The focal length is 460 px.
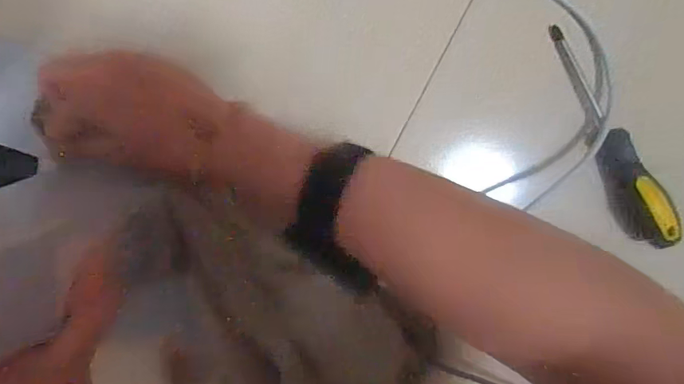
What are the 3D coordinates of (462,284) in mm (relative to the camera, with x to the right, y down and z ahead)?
(72, 55, 273)

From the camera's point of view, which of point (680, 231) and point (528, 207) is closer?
point (680, 231)

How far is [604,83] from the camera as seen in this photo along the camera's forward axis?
0.366 metres

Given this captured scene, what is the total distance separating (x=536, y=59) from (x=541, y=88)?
2.4 centimetres

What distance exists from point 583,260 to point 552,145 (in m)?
0.196

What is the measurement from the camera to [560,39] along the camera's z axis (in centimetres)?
37.3

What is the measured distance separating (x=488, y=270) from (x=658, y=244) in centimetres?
19.8

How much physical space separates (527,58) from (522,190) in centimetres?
11.6

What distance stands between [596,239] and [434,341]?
0.210m

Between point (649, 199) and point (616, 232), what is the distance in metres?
0.036

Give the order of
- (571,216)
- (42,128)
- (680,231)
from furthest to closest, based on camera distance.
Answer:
(571,216)
(680,231)
(42,128)

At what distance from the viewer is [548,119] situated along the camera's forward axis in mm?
395

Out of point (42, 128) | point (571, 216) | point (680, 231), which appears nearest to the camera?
point (42, 128)

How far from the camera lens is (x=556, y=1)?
1.199 ft

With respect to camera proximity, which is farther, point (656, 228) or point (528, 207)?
point (528, 207)

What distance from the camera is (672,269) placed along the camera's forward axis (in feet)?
1.219

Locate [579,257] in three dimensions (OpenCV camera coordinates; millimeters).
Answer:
(118, 33, 230)

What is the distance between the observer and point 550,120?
1.294 ft

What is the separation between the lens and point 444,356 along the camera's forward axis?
27.6cm

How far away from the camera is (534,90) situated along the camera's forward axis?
395 mm

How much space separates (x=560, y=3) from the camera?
365 millimetres

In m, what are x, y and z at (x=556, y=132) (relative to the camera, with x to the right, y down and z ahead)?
(0.181, -0.050, 0.395)
